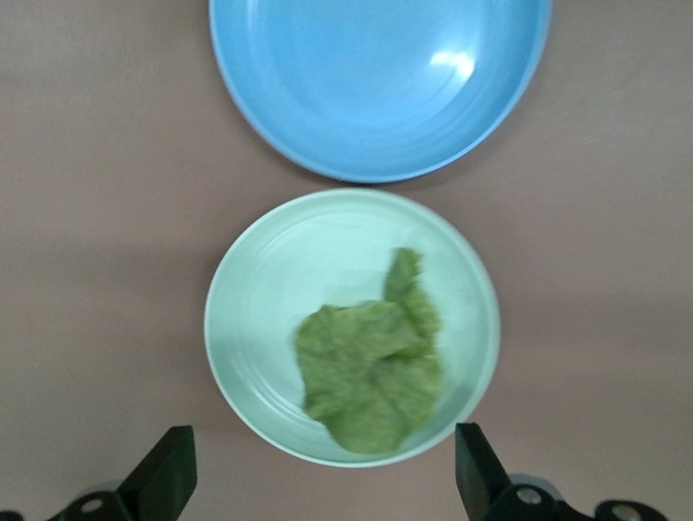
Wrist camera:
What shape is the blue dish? The blue dish is round.
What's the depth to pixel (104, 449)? 37.5 cm
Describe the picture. A green leaf that looks like lettuce lies on a pale green plate below an empty blue dish on a brownish surface, with black gripper fingers at the bottom edge.
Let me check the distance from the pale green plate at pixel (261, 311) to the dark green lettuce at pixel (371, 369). 9.3 cm
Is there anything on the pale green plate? Yes, a leafy green item is lying on it.
